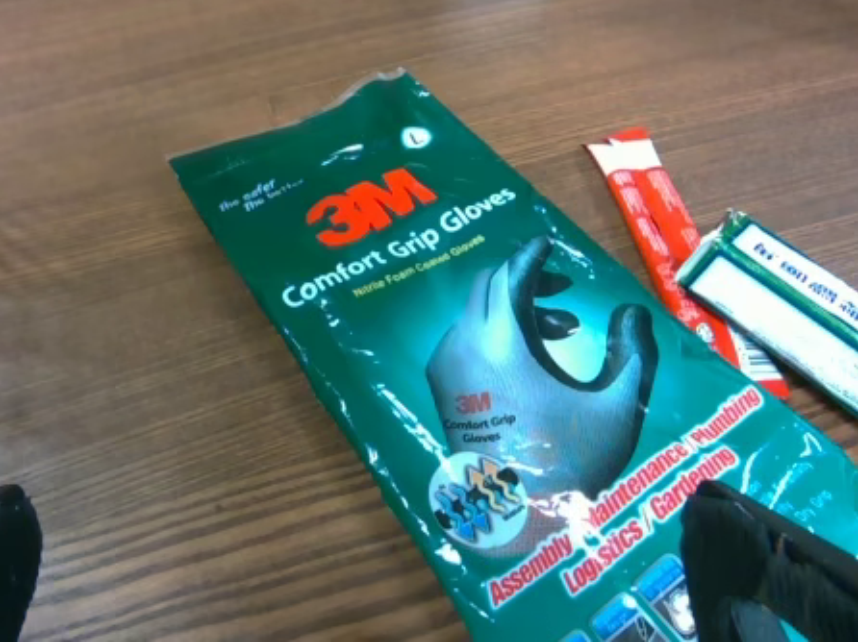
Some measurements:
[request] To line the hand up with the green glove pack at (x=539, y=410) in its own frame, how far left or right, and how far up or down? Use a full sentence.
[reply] The in-plane displacement from the gripper axis to the green glove pack at (x=539, y=410) amounts to 6.1 centimeters to the right and 5.8 centimeters down.
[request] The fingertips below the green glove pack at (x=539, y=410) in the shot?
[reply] Yes.
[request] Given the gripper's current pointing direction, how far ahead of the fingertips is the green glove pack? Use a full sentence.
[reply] The gripper's remaining advance to be level with the green glove pack is 10.7 centimeters.
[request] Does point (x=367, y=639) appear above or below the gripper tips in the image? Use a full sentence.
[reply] In the image, point (x=367, y=639) is below the gripper tips.
